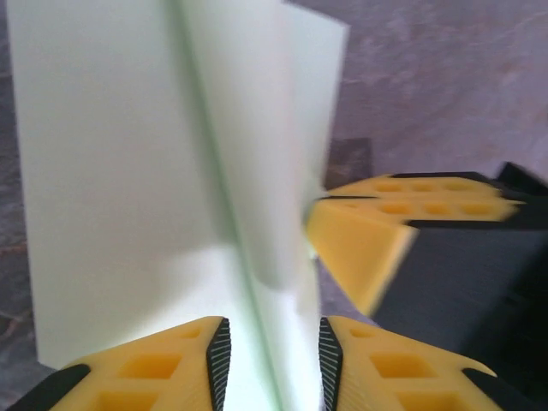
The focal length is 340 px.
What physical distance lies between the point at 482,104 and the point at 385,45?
0.11 metres

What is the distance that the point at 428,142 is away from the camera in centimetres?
17.7

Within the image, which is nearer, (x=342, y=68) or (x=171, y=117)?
(x=171, y=117)

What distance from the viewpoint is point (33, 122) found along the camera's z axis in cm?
6.9

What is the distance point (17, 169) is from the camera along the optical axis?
2.73 inches

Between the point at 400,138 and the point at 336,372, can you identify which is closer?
the point at 336,372

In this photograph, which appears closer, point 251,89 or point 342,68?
point 251,89

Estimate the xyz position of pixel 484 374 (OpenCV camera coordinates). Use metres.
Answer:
(0.039, 0.031, 0.061)

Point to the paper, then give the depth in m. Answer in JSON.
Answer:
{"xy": [128, 171], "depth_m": 0.084}

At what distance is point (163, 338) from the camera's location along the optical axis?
0.247 feet

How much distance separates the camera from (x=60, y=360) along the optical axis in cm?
8.6

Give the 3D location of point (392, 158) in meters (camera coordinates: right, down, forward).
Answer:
(0.058, -0.022, 0.159)

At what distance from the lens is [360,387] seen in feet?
0.19

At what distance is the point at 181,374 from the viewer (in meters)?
0.06

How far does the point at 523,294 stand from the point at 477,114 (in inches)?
5.82

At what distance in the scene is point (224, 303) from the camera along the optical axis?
0.381ft

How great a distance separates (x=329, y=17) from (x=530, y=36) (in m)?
0.20

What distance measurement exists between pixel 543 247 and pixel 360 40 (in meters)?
0.09
